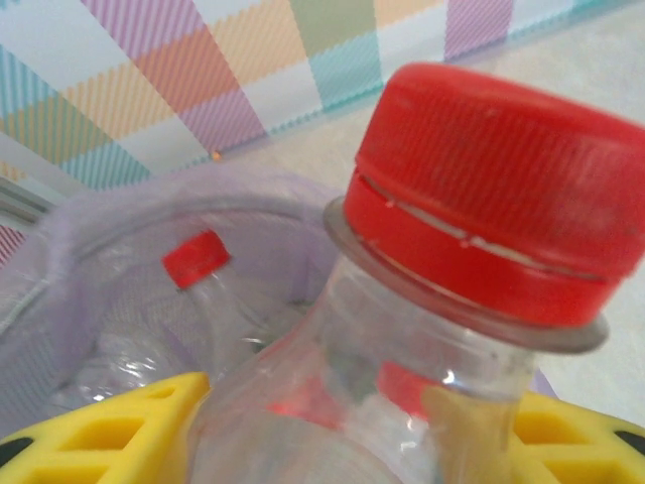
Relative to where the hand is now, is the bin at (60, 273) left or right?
left
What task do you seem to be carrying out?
Putting a bottle into a bin
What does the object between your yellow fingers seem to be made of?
It seems to be made of clear, see-through plastic.
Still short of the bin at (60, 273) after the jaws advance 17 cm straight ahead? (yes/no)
no
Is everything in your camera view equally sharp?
No, the image is somewhat soft, and parts of the background look blurry.
